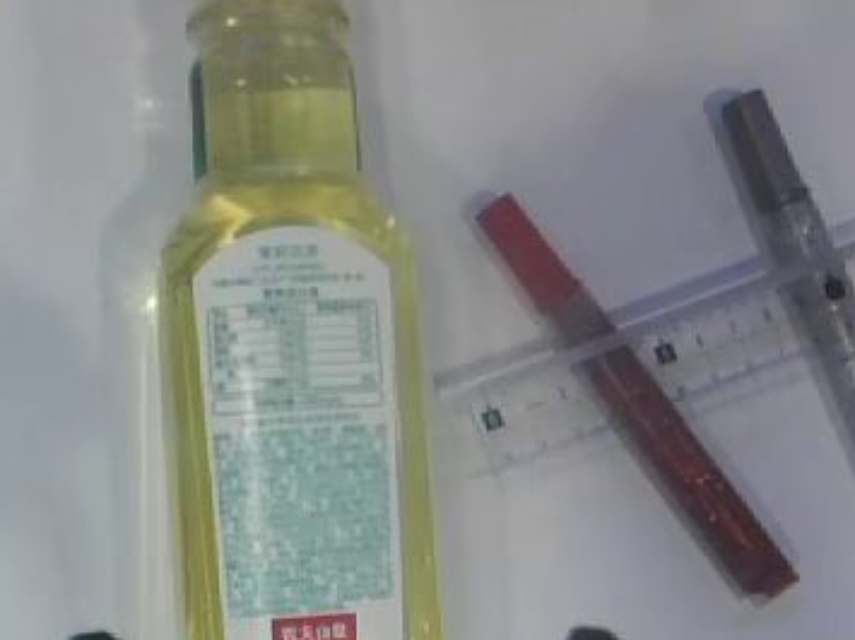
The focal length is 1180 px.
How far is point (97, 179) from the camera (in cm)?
32.1
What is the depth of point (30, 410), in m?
0.314
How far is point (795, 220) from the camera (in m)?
0.325
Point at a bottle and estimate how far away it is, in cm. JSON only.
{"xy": [295, 362], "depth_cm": 25.8}
